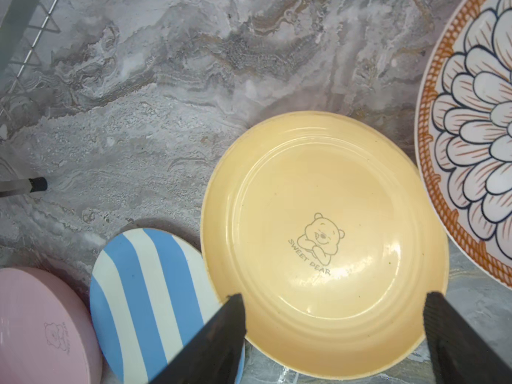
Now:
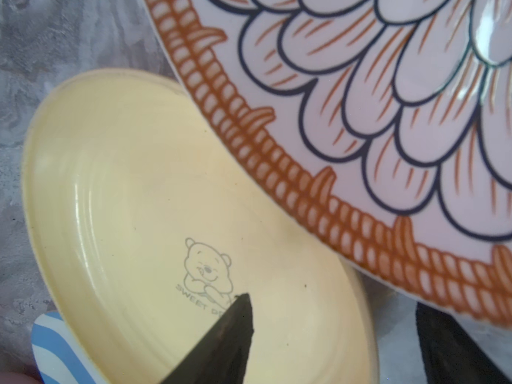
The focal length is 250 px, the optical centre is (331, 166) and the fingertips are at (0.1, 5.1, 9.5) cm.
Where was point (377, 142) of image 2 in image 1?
[474, 204]
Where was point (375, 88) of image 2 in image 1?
[477, 180]
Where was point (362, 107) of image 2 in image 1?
[470, 187]
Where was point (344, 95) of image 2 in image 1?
[464, 178]
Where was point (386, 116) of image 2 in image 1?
[479, 194]
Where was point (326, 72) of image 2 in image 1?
[460, 165]
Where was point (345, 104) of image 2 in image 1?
[464, 183]
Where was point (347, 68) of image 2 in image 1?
[469, 167]
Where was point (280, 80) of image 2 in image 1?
[444, 163]
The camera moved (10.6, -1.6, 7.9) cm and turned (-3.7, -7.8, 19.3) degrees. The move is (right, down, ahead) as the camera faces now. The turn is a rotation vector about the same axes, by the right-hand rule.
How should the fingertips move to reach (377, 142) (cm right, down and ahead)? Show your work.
Same point in image 1: (474, 204)
Lens distortion: small
Corrected for the turn = (474, 204) rotated by (3.7, 7.8, -19.3) degrees = (525, 131)
Parallax in x = 525 - 377 = 148 px
Pixels from centre = 525 - 331 = 194 px
Depth = (focal length * move right - pixels from centre * move ahead) / parallax = (250 * 10.6 - 194 * 7.9) / 148 = (2650 - 1532.6) / 148 = 1117.4 / 148 = 7.6 cm
Right of the camera = (x - centre x) * depth / focal length = (377 - 331) * 7.6 / 250 = 1.4 cm
Down from the camera = (y - centre y) * depth / focal length = (142 - 166) * 7.6 / 250 = -0.7 cm
Offset = (right, down, depth) - fingertips = (1.4, -0.7, 7.6) - (0.1, 5.1, 9.5) = (1.3, -5.8, -1.9) cm
Between the fingers? no
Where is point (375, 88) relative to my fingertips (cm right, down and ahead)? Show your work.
Same point in image 1: (477, 180)
Lens distortion: small
Corrected for the turn = (477, 180) rotated by (3.7, 7.8, -19.3) degrees = (520, 105)
Parallax in x = 520 - 375 = 145 px
Pixels from centre = 520 - 331 = 189 px
Depth = (focal length * move right - pixels from centre * move ahead) / parallax = (250 * 10.6 - 189 * 7.9) / 145 = (2650 - 1493.1) / 145 = 1156.9 / 145 = 8.0 cm
Right of the camera ≈ 1.4 cm
Down from the camera ≈ -2.3 cm
Offset = (right, down, depth) - fingertips = (1.4, -2.3, 8.0) - (0.1, 5.1, 9.5) = (1.3, -7.4, -1.5) cm
Between the fingers? no
